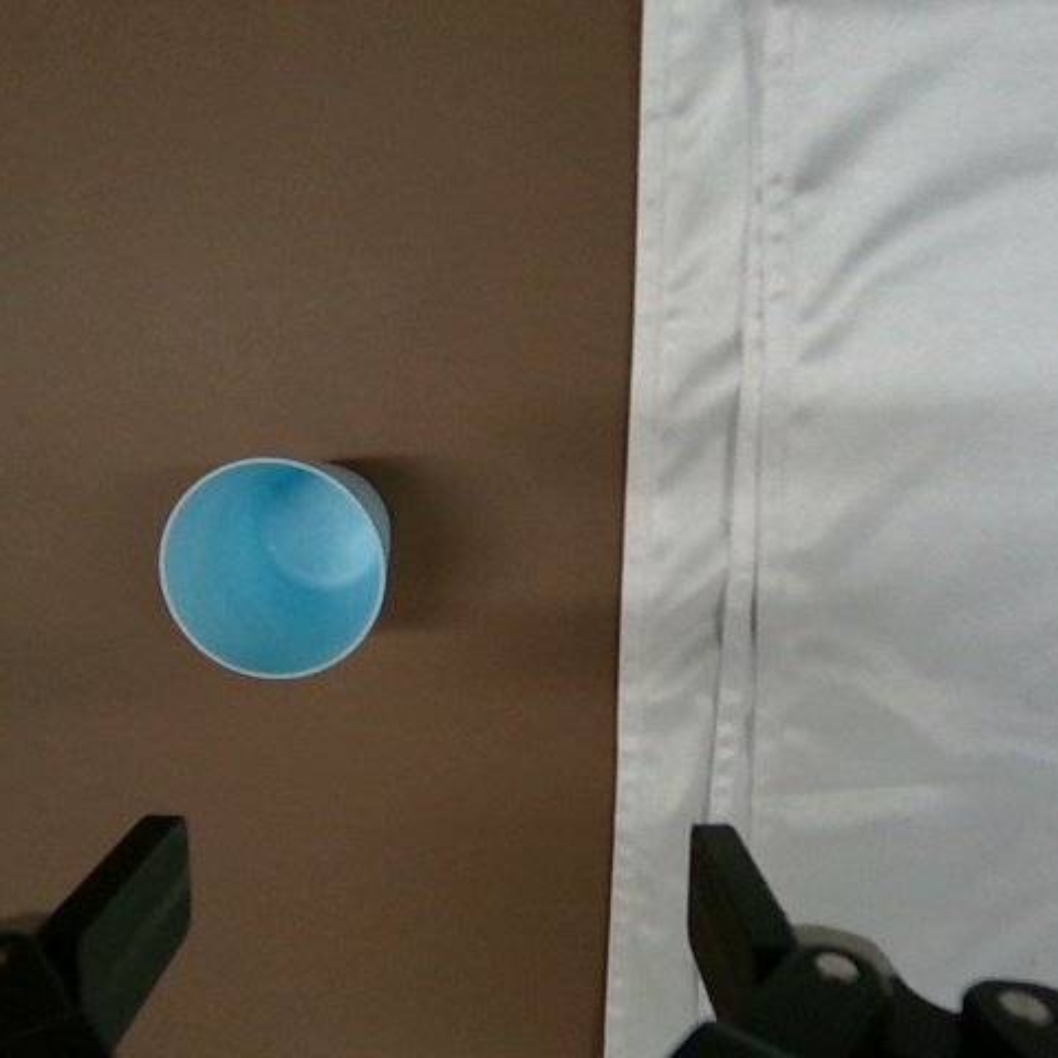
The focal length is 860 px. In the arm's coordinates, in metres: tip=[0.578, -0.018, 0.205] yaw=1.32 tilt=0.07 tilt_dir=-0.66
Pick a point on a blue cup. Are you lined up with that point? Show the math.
Blue cup: at (272, 565)
Where the gripper would land: (483, 608)
Gap right in the image ≈ -0.089 m
Gap up in the image ≈ 0.022 m
Image right, in the arm's axes = (cos(yaw), sin(yaw)) = (cos(1.32), sin(1.32)) = (0.248, 0.969)
Image up, in the arm's axes = (-sin(yaw), cos(yaw)) = (-0.969, 0.248)
Move = gap right × image right + gap up × image up = -0.089 × (0.248, 0.969) + 0.022 × (-0.969, 0.248) = (-0.043, -0.081) m
Goal = tip + move = (0.578, -0.018) + (-0.043, -0.081) = (0.535, -0.099) m
Distance to move = √((-0.043)² + (-0.081)²) = 0.092 m
Lined up (within 0.02 m)? 0.092 ≥ 0.02, so no
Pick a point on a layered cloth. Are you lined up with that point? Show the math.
Layered cloth: at (929, 508)
Where the gripper would land: (483, 608)
Gap right in the image ≈ 0.188 m
Gap up in the image ≈ 0.041 m
Image right, in the arm's axes = (cos(yaw), sin(yaw)) = (cos(1.32), sin(1.32)) = (0.248, 0.969)
Image up, in the arm's axes = (-sin(yaw), cos(yaw)) = (-0.969, 0.248)
Move = gap right × image right + gap up × image up = 0.188 × (0.248, 0.969) + 0.041 × (-0.969, 0.248) = (0.007, 0.192) m
Goal = tip + move = (0.578, -0.018) + (0.007, 0.192) = (0.585, 0.174) m
Distance to move = √(0.007² + 0.192²) = 0.192 m
Lined up (within 0.02 m)? 0.192 ≥ 0.02, so no
